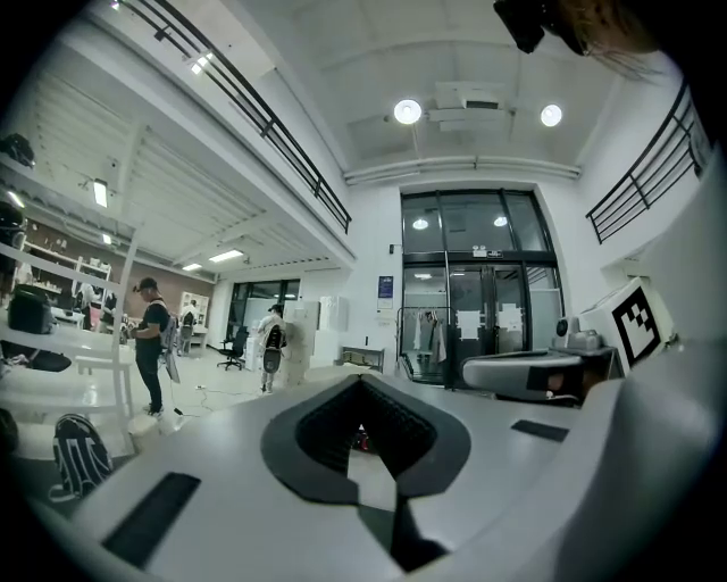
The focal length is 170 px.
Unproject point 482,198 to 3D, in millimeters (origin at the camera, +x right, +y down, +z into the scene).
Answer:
(2759, -2069, 3076)

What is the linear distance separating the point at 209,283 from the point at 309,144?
4.924 m

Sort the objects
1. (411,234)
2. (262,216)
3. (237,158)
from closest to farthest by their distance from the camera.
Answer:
(237,158), (262,216), (411,234)

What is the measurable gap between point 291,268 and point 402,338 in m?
2.958

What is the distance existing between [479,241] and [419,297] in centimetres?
168.8

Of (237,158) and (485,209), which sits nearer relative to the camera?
(237,158)

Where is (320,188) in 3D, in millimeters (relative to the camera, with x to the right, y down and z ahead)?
(-646, -1755, 2640)

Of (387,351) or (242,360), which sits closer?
(387,351)

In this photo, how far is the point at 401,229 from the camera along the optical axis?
3.304 meters

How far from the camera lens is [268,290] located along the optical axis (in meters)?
4.433

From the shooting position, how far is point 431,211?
3.422 m

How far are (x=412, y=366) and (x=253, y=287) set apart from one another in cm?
472.2

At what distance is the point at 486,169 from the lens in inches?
109.37

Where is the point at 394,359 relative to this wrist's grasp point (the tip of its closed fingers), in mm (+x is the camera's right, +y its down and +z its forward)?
(602, 1120, 2649)

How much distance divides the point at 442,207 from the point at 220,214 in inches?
164.78

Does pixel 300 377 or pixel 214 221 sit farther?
pixel 300 377

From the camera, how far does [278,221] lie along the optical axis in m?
1.910

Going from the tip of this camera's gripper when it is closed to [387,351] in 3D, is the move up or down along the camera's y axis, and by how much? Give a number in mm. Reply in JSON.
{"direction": "down", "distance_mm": 996}

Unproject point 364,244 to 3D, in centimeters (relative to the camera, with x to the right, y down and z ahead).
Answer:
(10.9, -95.3, 349.1)

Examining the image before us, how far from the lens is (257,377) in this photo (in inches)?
120.86

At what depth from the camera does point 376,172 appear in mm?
3424

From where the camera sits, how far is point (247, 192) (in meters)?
1.389

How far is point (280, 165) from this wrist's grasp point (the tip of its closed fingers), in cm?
208.4

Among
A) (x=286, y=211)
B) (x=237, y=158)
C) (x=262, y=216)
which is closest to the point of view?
(x=237, y=158)

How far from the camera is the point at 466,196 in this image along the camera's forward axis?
3.215 m

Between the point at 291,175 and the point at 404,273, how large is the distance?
256.5 centimetres

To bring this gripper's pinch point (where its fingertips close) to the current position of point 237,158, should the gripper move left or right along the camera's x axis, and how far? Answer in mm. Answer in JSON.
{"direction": "left", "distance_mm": 1062}
